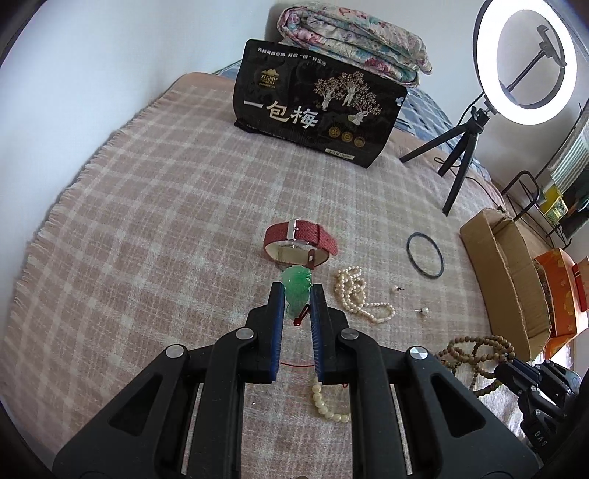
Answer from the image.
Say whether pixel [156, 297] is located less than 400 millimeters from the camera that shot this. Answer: yes
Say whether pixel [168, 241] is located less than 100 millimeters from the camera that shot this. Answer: no
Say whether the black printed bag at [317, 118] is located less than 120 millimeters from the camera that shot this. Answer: no
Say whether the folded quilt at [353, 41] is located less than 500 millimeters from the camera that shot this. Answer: no
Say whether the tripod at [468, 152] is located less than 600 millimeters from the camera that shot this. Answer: yes
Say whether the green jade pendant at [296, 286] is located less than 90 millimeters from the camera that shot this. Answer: no
